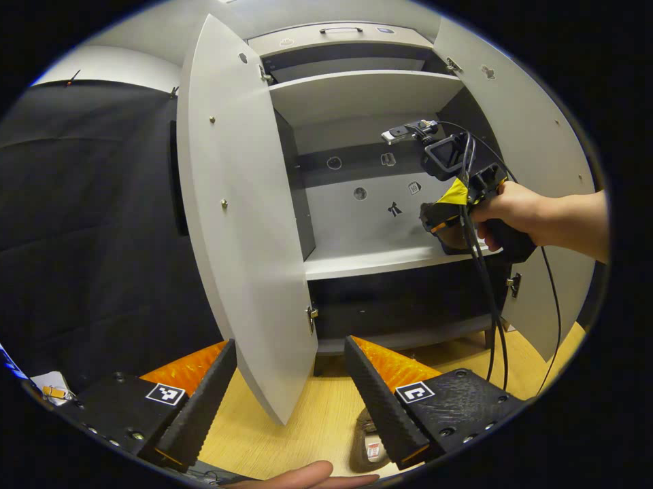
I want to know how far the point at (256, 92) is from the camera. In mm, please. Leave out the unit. 262
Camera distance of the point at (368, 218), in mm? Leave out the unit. 619
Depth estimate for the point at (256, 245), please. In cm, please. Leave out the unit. 22.2
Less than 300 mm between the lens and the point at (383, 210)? no
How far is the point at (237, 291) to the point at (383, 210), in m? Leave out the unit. 0.528
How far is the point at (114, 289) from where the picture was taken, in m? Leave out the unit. 0.479
